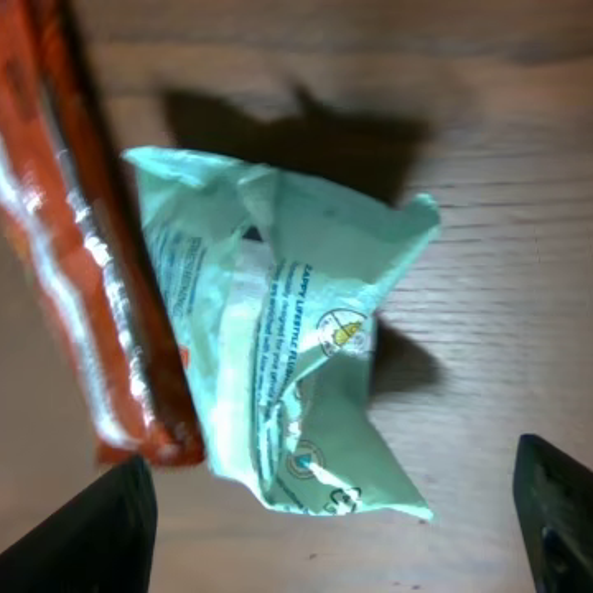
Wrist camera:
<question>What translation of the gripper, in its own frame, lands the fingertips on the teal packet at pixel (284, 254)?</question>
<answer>0.8 cm left, 3.0 cm up and 3.9 cm forward</answer>
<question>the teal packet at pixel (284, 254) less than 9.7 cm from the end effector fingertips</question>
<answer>yes</answer>
